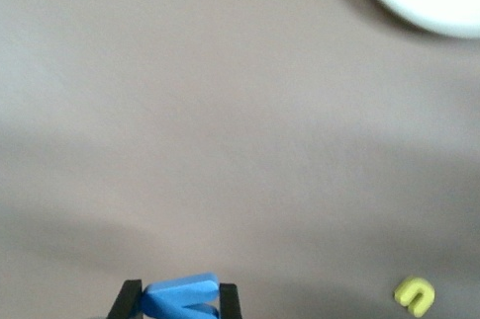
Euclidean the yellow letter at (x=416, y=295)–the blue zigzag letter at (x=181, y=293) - 9 in.
